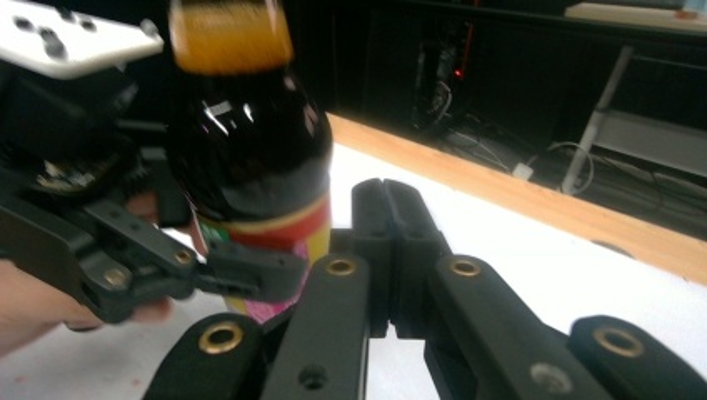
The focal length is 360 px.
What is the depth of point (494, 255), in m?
0.31
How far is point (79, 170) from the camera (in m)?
0.14
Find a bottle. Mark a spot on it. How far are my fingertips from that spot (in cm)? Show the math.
Where the fingertips would meet: at (381, 220), depth ≈ 11.2 cm
Bottle: at (247, 157), depth ≈ 12.4 cm
Forward = object depth - fingertip depth = 12.4 - 11.2 = 1.2 cm
Right of the fingertips ≈ -4.5 cm
Down from the fingertips ≈ -2.1 cm
Distance = √(forward² + right² + down²) = √(1.2² + (-4.5)² + (-2.1)²) = 5.1 cm
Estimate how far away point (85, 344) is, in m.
0.24
